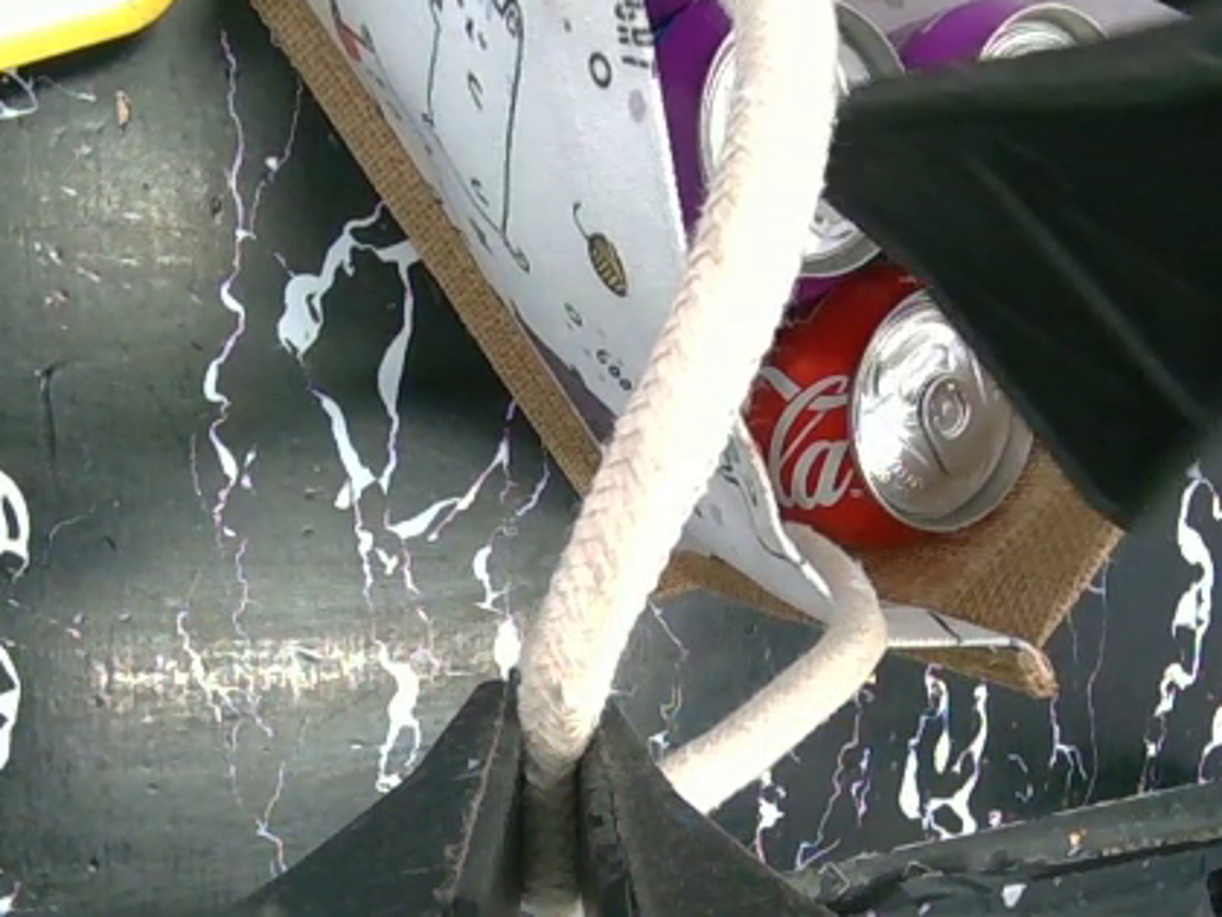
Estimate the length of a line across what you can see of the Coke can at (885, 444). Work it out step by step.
Physical size ≈ 5.6 cm
Edge pixels: (797, 325), (950, 530)
Size in the image = √((950 − 797)² + (530 − 325)²) = 256 px
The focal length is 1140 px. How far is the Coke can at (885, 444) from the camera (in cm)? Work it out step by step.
Depth = focal length × physical size ÷ size in the image = 1140 × 5.6 ÷ 256 = 24.9 cm
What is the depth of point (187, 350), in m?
0.286
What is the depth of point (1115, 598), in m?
0.452
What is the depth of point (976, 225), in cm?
15.4
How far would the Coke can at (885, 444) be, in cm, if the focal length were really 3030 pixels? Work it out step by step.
Depth = focal length × physical size ÷ size in the image = 3030 × 5.6 ÷ 256 = 66.3 cm
